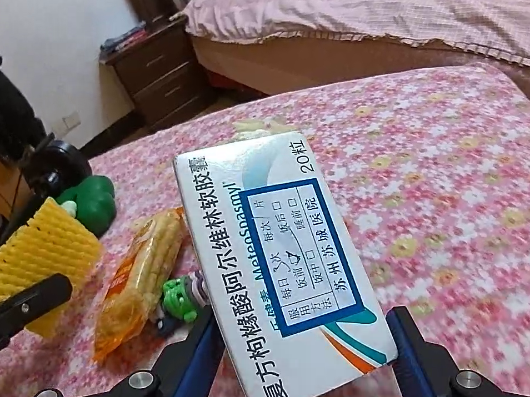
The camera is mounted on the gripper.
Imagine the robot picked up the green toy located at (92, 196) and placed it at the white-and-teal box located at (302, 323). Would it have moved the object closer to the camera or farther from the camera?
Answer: Closer
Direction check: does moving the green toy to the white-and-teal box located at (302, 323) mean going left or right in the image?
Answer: Right
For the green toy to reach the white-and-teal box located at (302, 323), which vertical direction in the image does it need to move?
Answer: Down
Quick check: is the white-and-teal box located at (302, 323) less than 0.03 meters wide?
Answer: No
